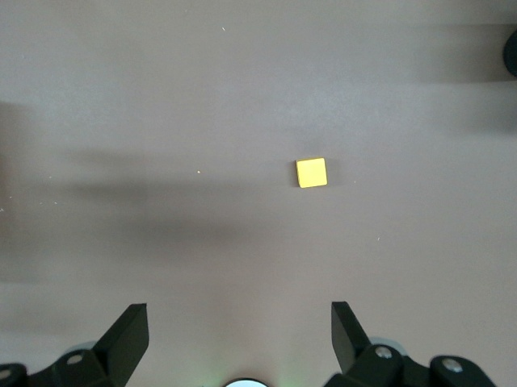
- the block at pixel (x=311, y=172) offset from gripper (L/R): right by 10.7 centimeters
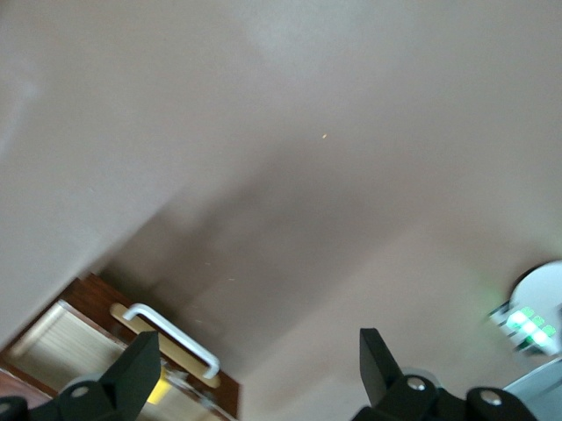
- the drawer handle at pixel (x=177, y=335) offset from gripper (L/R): left by 14.5 centimeters
